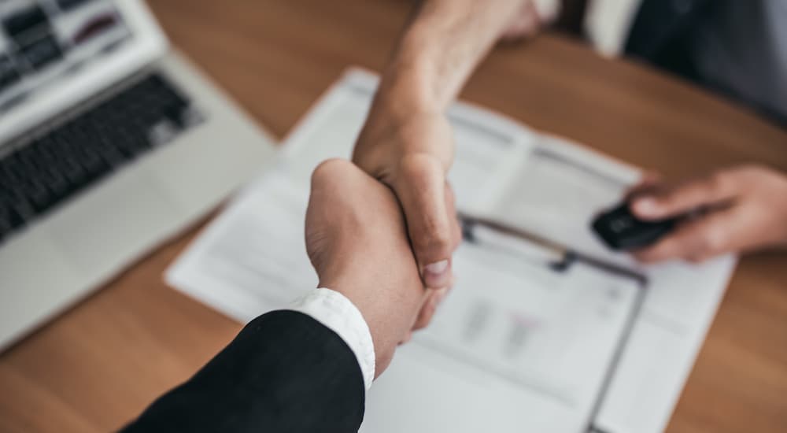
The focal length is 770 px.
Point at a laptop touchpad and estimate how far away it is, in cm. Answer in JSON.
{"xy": [114, 223], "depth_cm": 64.2}
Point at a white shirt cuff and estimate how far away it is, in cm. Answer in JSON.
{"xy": [341, 325], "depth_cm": 42.4}
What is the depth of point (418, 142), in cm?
53.5
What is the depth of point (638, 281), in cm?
61.0
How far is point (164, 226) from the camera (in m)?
0.641
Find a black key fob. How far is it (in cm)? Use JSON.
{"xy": [629, 229], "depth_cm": 61.1}
